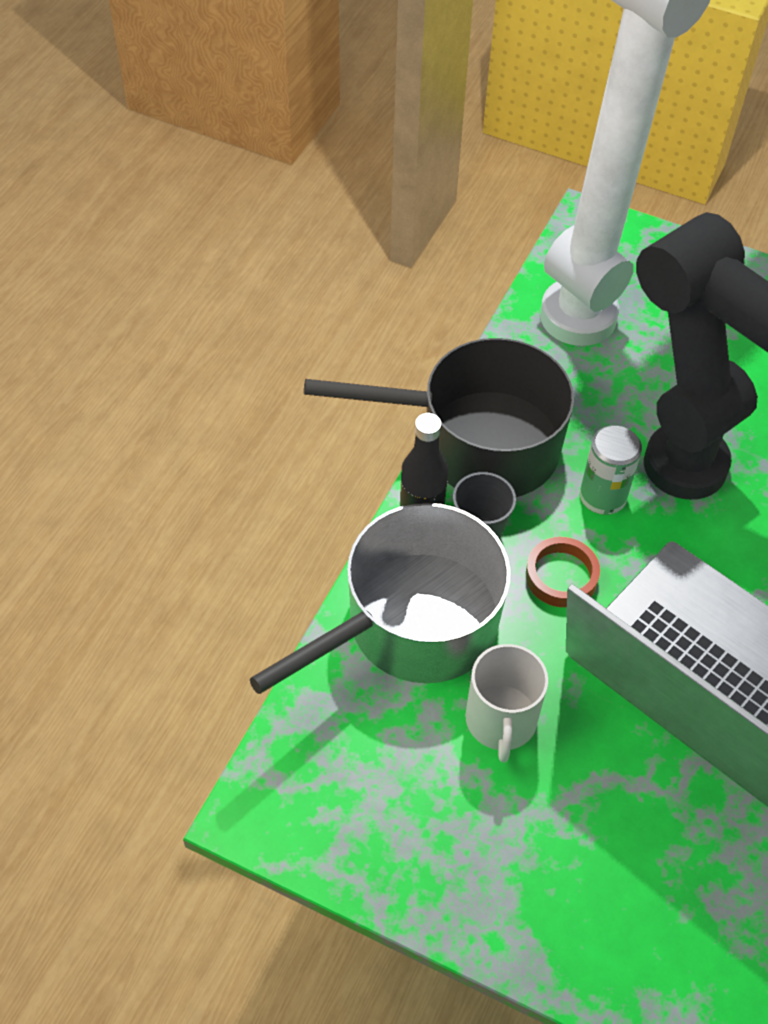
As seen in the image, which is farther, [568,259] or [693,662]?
[568,259]

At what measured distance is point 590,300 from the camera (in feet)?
6.10

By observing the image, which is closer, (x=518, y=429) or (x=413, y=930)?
(x=413, y=930)

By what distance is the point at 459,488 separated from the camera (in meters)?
1.70

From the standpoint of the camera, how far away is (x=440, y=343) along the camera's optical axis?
2.86 metres

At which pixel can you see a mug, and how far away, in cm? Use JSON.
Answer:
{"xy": [507, 689], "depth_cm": 161.7}

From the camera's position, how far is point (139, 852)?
7.183 feet

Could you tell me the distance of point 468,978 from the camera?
1.42 m

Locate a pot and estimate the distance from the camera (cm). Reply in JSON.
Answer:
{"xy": [487, 409], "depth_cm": 187.5}

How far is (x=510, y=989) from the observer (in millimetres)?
1413

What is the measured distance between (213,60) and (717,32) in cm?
115.3

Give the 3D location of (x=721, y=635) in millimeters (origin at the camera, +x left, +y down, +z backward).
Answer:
(-435, 159, -1658)

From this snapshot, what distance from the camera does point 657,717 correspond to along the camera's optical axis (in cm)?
158.0

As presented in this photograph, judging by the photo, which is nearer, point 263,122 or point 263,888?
point 263,888

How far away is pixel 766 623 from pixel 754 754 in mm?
281

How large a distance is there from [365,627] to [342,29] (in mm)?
2446

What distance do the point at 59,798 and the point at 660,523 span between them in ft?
3.81

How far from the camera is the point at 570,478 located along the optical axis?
1812mm

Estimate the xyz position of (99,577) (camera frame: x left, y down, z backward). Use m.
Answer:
(0.553, 0.127, -2.499)
